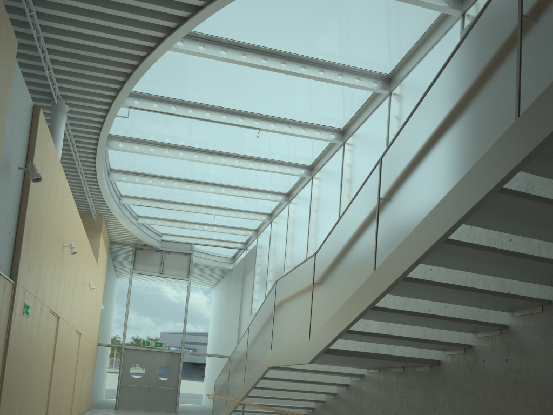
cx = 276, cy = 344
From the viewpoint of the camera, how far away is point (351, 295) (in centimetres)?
409

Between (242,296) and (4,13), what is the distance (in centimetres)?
1283

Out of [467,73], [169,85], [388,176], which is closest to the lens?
[467,73]

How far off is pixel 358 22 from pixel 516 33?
4.41 m

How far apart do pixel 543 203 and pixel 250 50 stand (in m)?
5.50

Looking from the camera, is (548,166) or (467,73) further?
(467,73)

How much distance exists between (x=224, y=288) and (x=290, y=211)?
542cm

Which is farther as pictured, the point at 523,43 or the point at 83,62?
the point at 83,62

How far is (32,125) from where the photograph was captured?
5245 millimetres

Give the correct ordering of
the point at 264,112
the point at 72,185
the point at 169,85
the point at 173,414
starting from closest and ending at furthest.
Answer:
the point at 169,85, the point at 264,112, the point at 72,185, the point at 173,414

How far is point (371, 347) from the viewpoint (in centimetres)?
692

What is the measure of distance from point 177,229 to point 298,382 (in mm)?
10194

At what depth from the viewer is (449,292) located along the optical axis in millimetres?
3762

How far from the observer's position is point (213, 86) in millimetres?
7512

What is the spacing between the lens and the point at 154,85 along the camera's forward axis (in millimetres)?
7510

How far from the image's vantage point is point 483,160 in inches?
103

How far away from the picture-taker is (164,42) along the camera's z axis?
573 centimetres

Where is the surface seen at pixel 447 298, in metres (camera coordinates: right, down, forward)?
(1.48, -0.41, 3.98)

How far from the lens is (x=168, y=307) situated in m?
16.1

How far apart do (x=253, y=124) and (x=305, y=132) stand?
102 cm

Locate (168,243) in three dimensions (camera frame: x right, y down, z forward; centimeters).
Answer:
(-383, -359, 1623)

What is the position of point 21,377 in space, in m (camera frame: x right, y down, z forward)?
(-3.19, 0.41, 5.74)

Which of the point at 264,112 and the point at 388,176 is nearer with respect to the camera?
the point at 388,176
